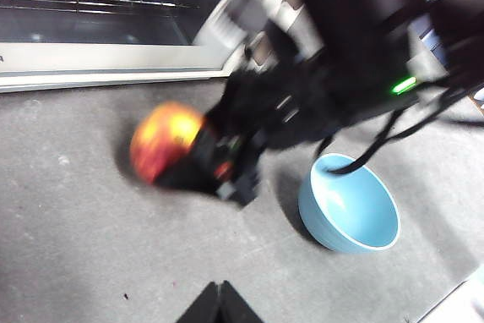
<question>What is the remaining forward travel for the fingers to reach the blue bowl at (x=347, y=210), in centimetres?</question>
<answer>34.5</answer>
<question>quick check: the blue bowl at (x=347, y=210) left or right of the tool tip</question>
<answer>right</answer>
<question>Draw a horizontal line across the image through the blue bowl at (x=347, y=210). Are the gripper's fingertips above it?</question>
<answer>no</answer>
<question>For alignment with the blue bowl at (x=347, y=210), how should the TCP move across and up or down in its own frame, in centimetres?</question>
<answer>right 16.0; down 11.3</answer>
